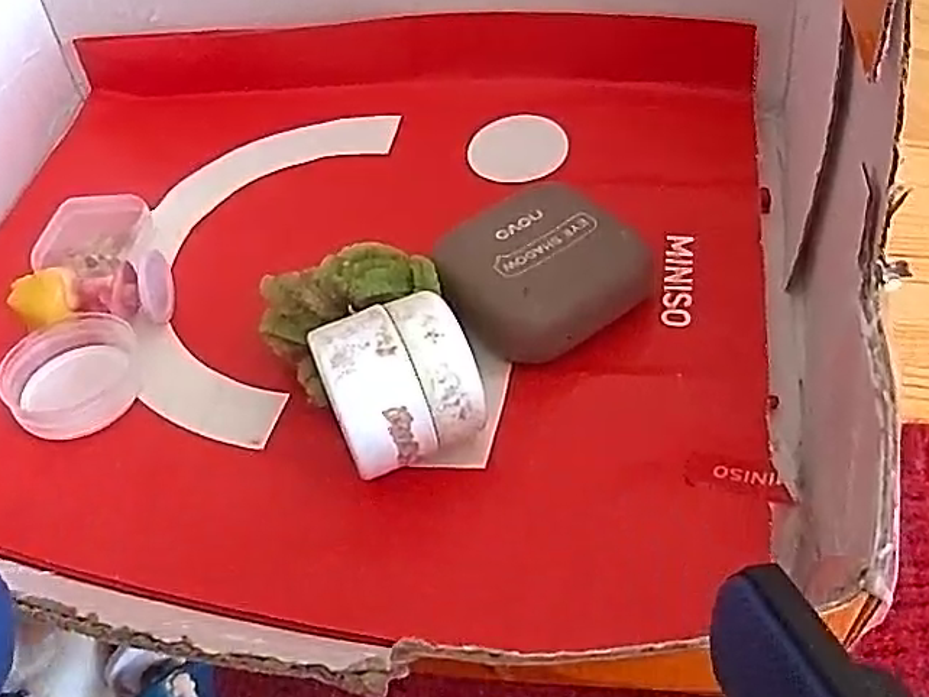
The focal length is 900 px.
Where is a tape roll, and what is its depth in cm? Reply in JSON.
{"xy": [375, 394], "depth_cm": 18.4}
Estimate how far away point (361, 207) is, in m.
0.28
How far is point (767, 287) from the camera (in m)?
0.22
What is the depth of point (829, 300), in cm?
18.2
